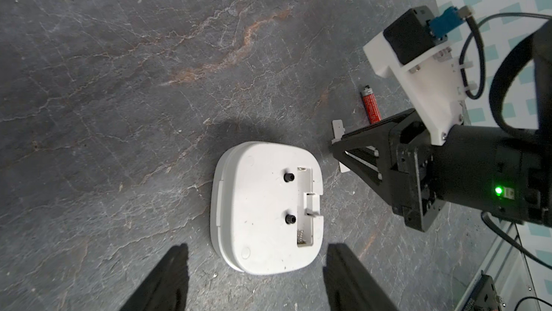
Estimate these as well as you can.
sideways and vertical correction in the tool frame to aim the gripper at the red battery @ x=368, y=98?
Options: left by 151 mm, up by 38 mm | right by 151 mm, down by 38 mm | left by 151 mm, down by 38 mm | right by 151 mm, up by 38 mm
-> right by 151 mm, down by 38 mm
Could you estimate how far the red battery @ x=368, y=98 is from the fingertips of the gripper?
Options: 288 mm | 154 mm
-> 288 mm
